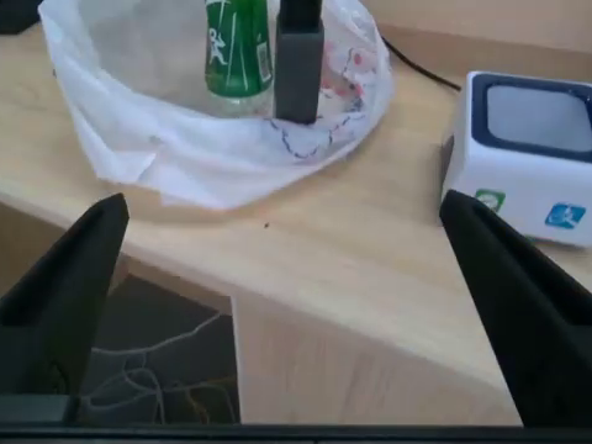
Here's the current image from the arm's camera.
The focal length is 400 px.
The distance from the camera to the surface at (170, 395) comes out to 1.098 m.
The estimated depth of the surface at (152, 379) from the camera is 1.125 m.
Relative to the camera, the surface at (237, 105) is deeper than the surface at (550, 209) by 0.116 m.
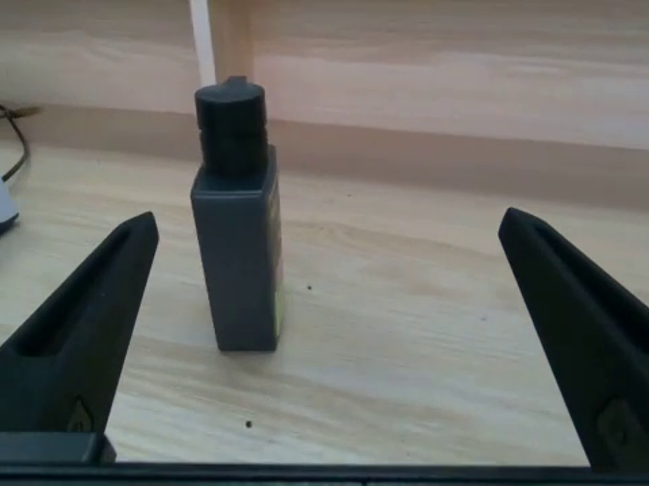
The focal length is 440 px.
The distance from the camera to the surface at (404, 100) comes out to 0.479 m.
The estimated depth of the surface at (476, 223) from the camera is 0.346 m.
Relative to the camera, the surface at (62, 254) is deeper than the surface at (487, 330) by 0.061 m.
